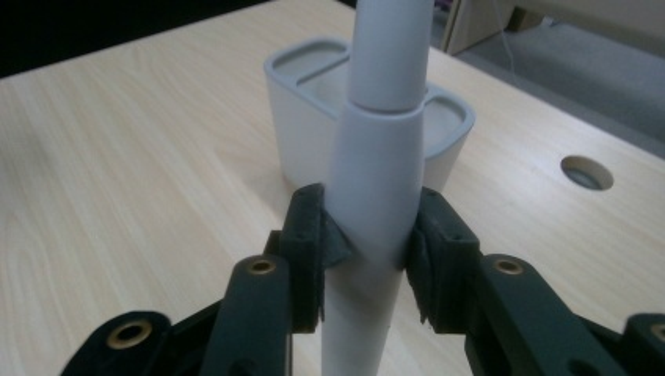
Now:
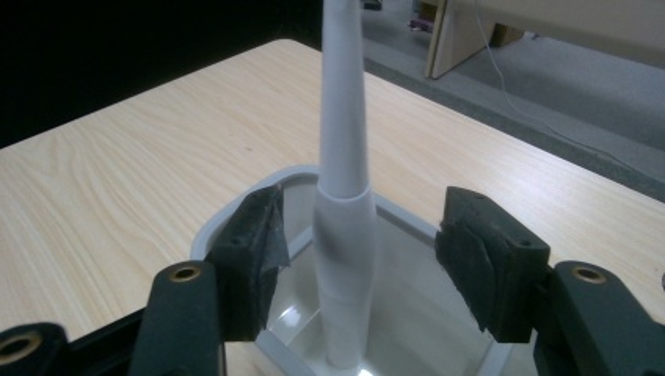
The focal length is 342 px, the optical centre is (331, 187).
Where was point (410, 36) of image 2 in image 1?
[429, 15]
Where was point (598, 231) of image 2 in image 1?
[527, 131]
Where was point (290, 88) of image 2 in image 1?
[315, 27]
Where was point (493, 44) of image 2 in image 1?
[509, 29]
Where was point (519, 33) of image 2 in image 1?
[538, 19]
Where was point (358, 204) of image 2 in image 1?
moved
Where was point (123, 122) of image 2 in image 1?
[185, 41]
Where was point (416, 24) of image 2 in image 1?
[437, 4]
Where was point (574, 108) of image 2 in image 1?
[579, 95]
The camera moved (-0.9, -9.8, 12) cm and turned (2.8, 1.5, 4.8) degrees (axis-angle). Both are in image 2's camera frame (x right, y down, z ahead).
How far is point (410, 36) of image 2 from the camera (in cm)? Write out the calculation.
In image 1: (429, 15)
Lens distortion: small
With the camera's turn undone = (429, 15) rotated by (-2.8, -1.5, -4.8) degrees = (404, 30)
Parallax in x = 404 - 410 = -6 px, too small to triangulate
Estimated depth: about 210.1 cm
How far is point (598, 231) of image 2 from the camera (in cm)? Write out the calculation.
In image 1: (527, 131)
Lens distortion: small
With the camera's turn undone = (527, 131) rotated by (-2.8, -1.5, -4.8) degrees = (509, 133)
Parallax in y = 133 - 231 = -98 px
Pixels from centre = 133 - 187 = -54 px
Depth = (focal length * move down - pixels from centre * move ahead) / parallax = (342 * (-9.8) - (-54) * 12) / (-98) = (-3351.6 - (-648)) / (-98) = -2703.6 / (-98) = 27.6 cm
